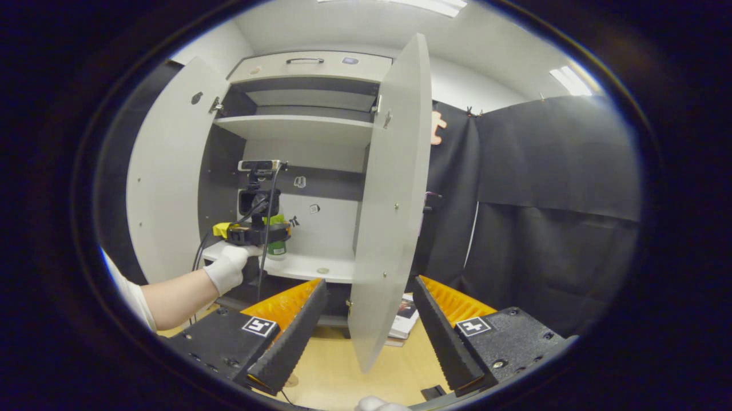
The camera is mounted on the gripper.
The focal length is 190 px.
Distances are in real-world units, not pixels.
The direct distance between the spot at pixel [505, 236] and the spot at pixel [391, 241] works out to 37.7 inches.
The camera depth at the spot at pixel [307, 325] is 3.4 inches.
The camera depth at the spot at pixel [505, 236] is 31.7 inches.
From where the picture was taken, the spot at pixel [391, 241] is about 8.6 inches away.
